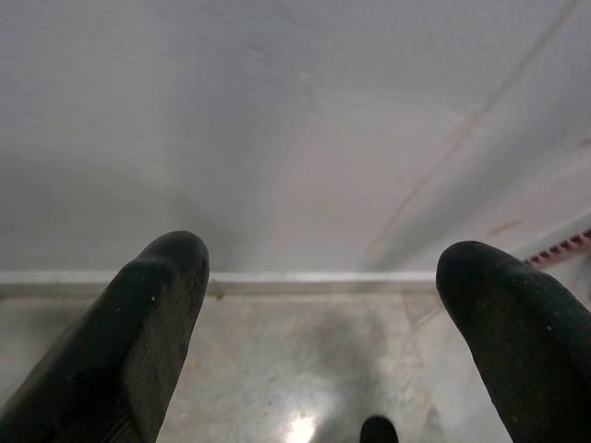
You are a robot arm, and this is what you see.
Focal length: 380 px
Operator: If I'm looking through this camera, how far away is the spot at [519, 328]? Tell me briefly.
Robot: The depth is 0.070 m.
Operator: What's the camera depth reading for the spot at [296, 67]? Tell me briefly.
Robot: The spot at [296, 67] sits about 0.250 m away.
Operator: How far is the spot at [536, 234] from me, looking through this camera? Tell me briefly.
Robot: Its depth is about 0.569 m.
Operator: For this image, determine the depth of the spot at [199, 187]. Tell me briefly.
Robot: Close to 0.378 m.
